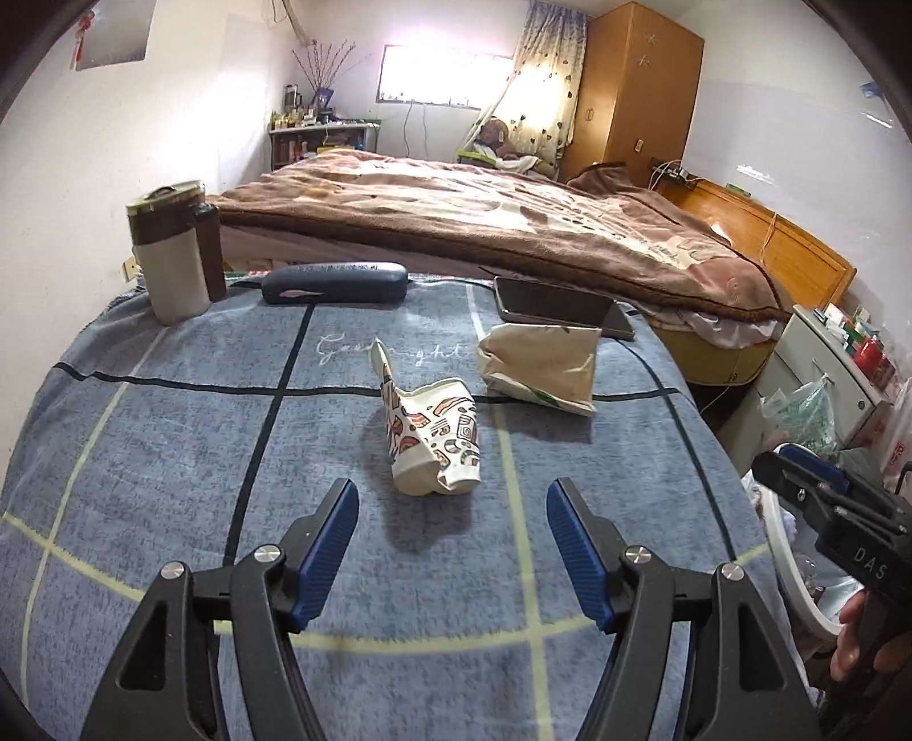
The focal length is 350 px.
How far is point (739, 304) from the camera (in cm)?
72.1
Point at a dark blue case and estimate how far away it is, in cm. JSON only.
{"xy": [321, 281], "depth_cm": 30.6}
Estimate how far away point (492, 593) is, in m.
0.151
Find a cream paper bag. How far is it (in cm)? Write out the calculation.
Position in the image: (542, 363)
Edge pixels: (535, 402), (540, 325)
Apparent size = √((540 − 535)² + (402 − 325)²) = 77 px
True size ≈ 5.4 cm
Distance from the camera = focal length × true size ÷ apparent size = 350 × 5.4 ÷ 77 = 24.5 cm
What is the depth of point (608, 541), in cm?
8.0
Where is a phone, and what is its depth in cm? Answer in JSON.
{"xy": [524, 302], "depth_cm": 34.7}
